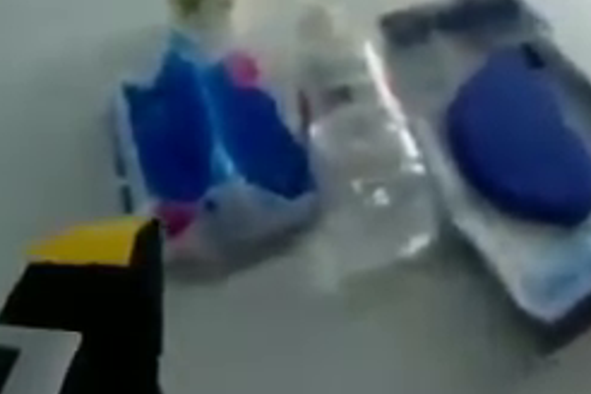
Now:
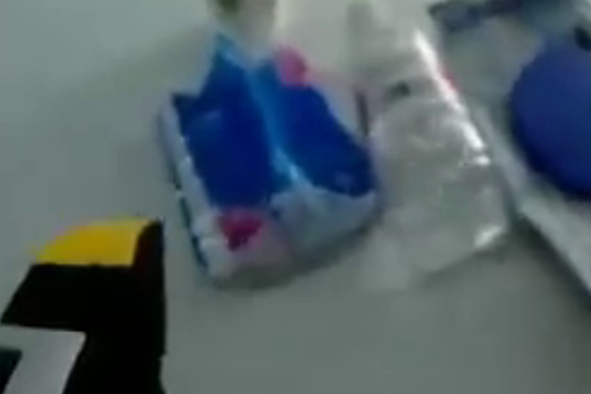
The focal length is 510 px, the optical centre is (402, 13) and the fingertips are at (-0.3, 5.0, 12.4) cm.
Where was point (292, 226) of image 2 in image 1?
[226, 221]
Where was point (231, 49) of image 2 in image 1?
[187, 47]
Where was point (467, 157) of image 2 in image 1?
[403, 165]
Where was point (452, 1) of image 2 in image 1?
[405, 13]
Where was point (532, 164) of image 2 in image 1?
[467, 176]
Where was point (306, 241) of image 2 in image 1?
[240, 237]
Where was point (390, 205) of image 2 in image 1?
[325, 207]
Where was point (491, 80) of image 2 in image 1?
[433, 92]
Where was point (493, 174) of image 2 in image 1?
[427, 183]
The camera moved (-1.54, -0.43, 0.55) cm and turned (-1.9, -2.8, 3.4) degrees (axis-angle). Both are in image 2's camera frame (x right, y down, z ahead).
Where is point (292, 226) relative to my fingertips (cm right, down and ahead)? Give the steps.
Match in image 1: (226, 221)
Lens distortion: too large to triangulate
Depth ≈ 21.8 cm
Right of the camera ≈ -5.1 cm
Down from the camera ≈ 9.9 cm
From the fingertips = (right, down, depth) - fingertips = (-5.1, 9.9, 21.8) - (-0.3, 5.0, 12.4) = (-4.8, 4.9, 9.4) cm
Between the fingers? no
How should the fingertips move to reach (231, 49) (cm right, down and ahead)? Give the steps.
Match in image 1: (187, 47)
Lens distortion: too large to triangulate
Depth ≈ 29.4 cm
Right of the camera ≈ -10.3 cm
Down from the camera ≈ 2.1 cm
From the fingertips = (right, down, depth) - fingertips = (-10.3, 2.1, 29.4) - (-0.3, 5.0, 12.4) = (-10.0, -2.9, 17.0) cm
Between the fingers? no
